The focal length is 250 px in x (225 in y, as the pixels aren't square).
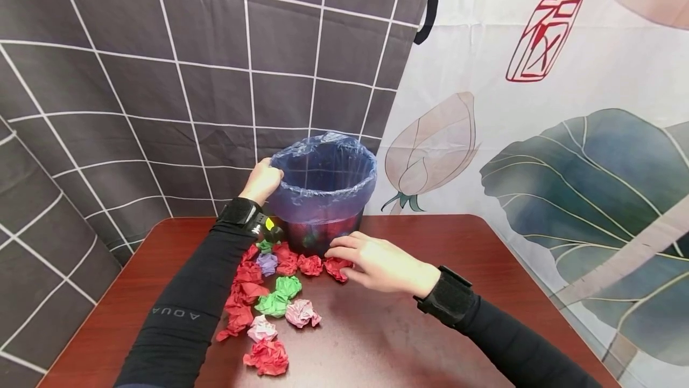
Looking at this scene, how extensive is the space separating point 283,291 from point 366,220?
1.200 feet

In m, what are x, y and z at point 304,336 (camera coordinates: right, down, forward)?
(-0.071, 0.310, 0.495)

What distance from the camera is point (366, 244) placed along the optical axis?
1.307 feet

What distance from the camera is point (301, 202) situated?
0.467m

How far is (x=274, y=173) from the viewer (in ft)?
1.524

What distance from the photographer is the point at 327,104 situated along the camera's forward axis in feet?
1.851

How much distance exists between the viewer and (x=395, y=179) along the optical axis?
2.364 feet

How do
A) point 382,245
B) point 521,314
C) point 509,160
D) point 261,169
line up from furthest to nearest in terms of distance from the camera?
1. point 509,160
2. point 521,314
3. point 261,169
4. point 382,245

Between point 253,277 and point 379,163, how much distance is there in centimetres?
43.5

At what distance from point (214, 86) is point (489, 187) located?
2.525ft

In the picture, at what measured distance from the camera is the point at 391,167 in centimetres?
69.4

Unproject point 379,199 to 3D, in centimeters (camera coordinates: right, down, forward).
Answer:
(11.9, 2.0, 76.9)

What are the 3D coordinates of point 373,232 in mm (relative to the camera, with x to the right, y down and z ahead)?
(98, 128, 753)

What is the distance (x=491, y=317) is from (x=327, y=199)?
1.024 ft

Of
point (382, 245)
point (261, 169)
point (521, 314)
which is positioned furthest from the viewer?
point (521, 314)

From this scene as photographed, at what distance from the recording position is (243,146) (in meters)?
0.590

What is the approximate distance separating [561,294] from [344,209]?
58.6 cm

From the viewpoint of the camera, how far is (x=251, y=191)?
1.383 ft

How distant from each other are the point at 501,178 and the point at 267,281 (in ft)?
2.313

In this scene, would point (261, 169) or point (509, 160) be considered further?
point (509, 160)

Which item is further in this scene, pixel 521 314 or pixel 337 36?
pixel 521 314

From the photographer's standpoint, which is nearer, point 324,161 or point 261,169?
point 261,169

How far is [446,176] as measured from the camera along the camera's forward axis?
2.340ft
